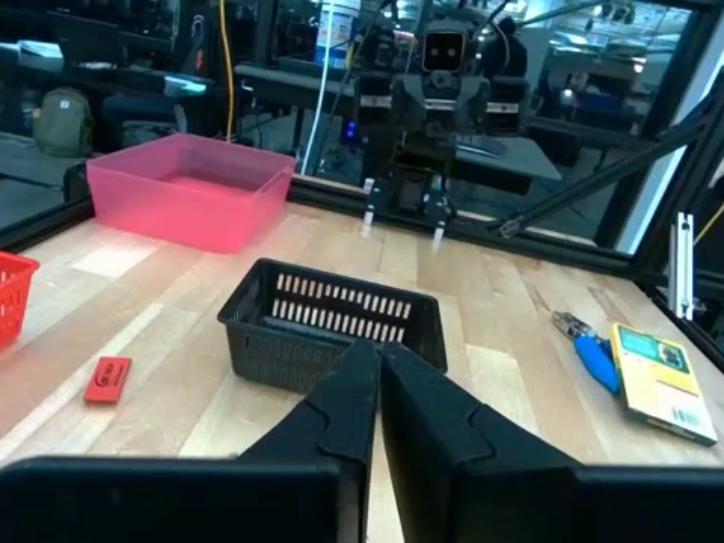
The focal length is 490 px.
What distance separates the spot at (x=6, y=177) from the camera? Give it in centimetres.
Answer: 277.3 centimetres, roughly.
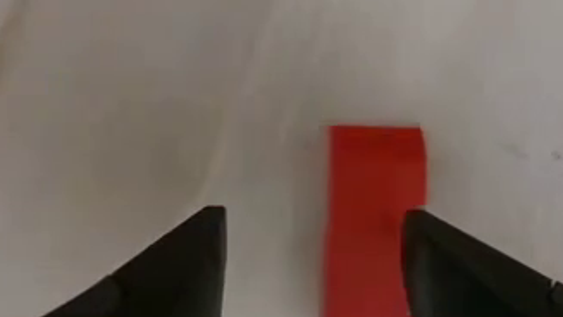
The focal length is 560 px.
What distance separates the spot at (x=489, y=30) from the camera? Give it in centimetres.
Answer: 11.8 centimetres, roughly.
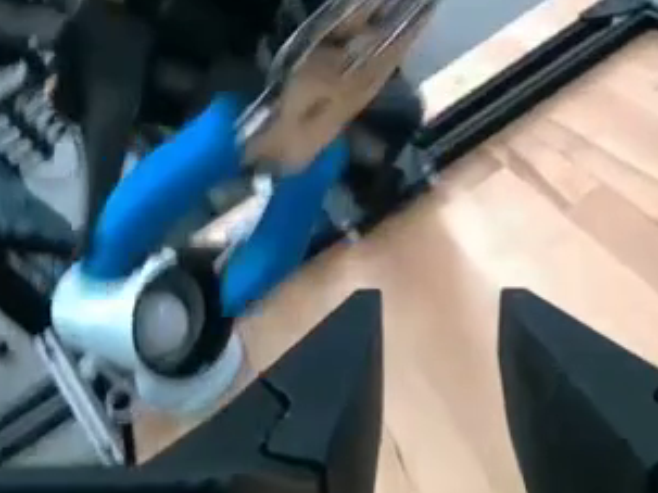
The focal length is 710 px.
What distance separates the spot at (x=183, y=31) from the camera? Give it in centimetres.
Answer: 23.9 centimetres, roughly.
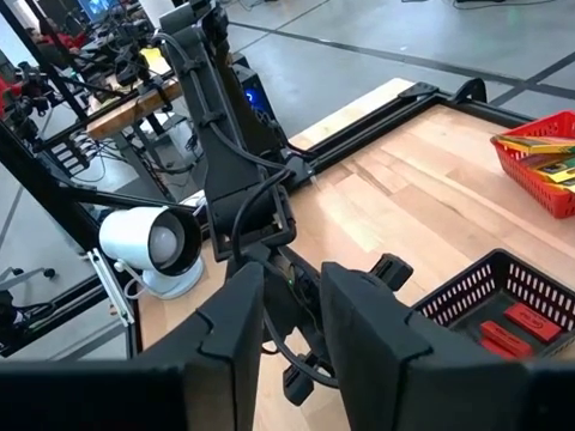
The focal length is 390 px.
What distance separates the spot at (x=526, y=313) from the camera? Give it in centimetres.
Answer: 43.6 centimetres, roughly.
